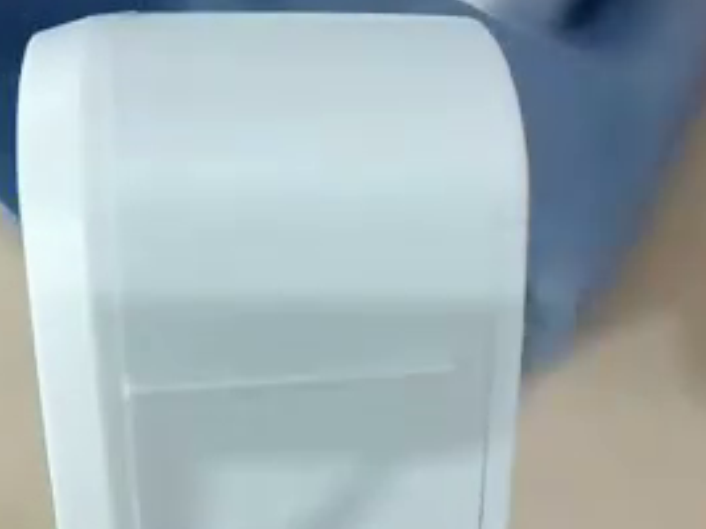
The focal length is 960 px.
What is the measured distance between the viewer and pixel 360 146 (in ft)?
0.28

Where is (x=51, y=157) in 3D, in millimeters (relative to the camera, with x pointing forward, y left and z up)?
(81, 26, 9)

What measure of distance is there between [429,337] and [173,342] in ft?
0.08

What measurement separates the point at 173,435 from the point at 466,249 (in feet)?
0.10

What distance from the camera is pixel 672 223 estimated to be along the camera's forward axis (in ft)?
0.87

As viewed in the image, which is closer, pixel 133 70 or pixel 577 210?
pixel 133 70

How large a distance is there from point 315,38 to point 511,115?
0.02 metres

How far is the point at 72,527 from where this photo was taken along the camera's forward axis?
0.287 ft

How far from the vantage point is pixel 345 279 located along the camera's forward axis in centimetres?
8.6

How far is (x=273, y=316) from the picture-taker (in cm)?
8.5

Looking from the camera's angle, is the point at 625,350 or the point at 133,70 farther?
the point at 625,350

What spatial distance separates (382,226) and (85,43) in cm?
3.2

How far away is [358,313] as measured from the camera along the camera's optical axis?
0.09 m

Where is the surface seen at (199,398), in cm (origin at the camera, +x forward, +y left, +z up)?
(8.6, 1.4, -1.2)

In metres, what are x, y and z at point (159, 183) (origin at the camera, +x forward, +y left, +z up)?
(0.081, 0.017, 0.007)

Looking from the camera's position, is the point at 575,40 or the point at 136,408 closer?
the point at 136,408

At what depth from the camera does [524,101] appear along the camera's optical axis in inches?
10.86

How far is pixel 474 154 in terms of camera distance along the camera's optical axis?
0.09m

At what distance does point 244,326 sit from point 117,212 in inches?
0.60

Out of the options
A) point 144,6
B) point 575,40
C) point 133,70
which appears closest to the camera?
point 133,70

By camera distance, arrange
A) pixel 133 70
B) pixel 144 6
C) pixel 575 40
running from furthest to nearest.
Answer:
pixel 144 6
pixel 575 40
pixel 133 70

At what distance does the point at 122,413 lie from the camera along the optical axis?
3.35 inches

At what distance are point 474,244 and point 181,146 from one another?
2.8 cm
